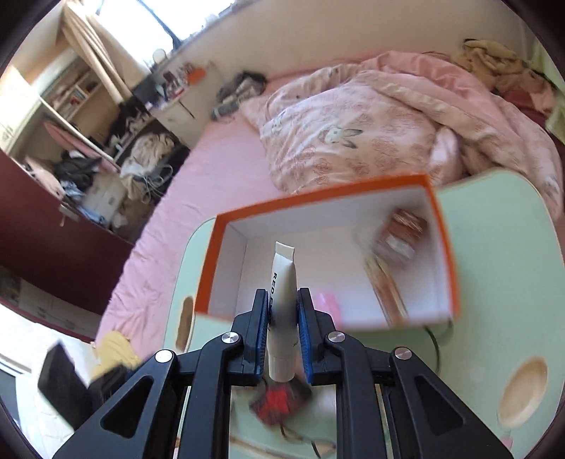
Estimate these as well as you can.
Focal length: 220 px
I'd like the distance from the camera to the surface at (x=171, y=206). 97.9 cm.
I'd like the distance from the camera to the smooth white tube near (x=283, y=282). 10.2 cm.
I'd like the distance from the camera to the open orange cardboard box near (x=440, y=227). 14.4 cm.
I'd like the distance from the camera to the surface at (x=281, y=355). 11.0 cm.
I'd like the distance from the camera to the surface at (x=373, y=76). 31.8 cm.
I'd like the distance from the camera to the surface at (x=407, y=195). 18.1 cm.
